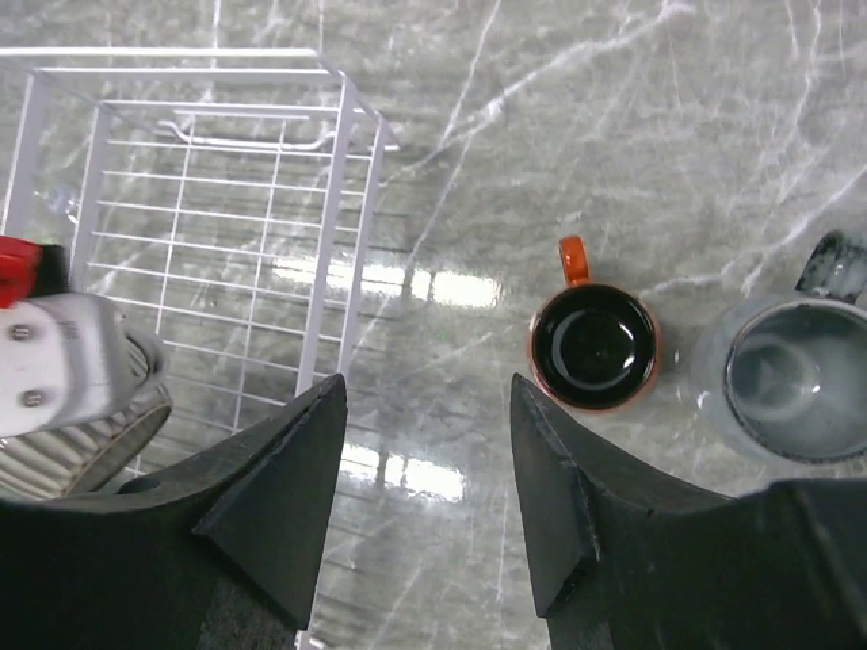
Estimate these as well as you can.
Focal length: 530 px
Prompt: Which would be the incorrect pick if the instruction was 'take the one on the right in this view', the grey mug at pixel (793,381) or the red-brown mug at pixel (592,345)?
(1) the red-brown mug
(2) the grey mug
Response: 1

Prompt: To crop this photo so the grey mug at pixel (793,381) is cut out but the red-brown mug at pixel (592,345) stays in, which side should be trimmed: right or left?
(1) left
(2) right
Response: 2

